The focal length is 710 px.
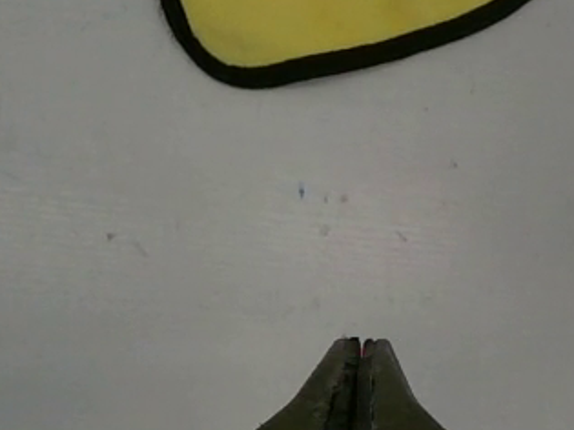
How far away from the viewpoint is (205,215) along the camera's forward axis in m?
0.298

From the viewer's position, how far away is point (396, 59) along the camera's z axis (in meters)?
0.310

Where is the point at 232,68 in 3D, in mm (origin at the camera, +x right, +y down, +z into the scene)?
(-22, -60, 301)

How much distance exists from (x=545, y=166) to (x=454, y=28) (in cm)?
7.6

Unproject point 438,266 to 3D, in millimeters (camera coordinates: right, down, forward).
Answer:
(66, 23, 305)

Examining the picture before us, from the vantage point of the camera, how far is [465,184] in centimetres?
31.0

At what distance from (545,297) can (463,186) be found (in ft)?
0.208

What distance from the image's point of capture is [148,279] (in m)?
0.293

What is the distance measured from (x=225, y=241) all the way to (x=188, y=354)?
4.7cm

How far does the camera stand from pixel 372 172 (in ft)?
1.005

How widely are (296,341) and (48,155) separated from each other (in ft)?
0.399

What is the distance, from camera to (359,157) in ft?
1.006

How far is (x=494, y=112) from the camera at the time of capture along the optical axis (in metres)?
0.315

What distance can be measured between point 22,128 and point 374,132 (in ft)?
0.459

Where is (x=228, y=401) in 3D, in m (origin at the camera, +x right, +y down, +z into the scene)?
(-0.023, 0.075, 0.291)

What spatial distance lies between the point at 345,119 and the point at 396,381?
20.6 cm

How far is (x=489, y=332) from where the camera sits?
0.304 m

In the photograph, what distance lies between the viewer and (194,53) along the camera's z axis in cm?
30.1
